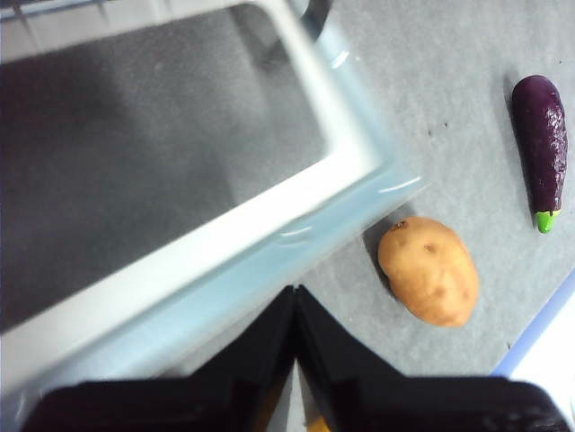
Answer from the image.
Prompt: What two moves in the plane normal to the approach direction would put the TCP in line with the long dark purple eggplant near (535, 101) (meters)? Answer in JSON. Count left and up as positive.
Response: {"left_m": -0.25, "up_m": 0.03}

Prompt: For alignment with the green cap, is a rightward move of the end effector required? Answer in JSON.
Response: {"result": true}

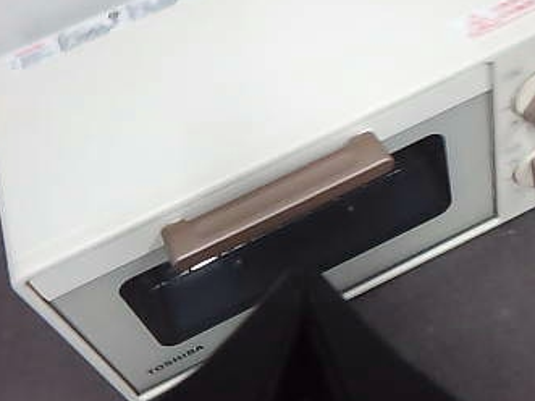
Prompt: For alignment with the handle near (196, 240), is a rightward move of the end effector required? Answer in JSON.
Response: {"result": false}

